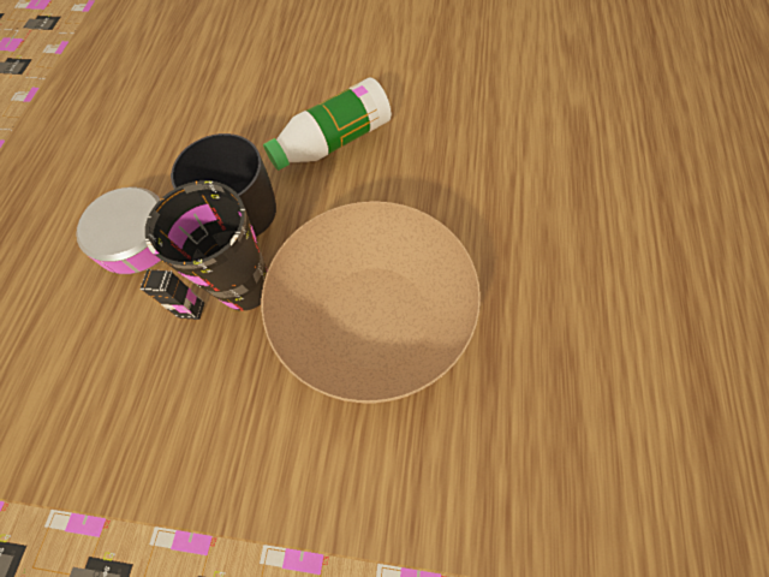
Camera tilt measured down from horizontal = 65°
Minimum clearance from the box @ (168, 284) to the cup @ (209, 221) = 9 mm
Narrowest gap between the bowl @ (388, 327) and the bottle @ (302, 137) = 100 mm
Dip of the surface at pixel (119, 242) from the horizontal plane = 0°
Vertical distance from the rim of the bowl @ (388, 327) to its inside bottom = 55 mm
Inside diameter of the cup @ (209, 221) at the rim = 68 mm
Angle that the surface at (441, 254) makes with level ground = 58°
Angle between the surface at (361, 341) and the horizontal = 0°
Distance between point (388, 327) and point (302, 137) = 214 mm
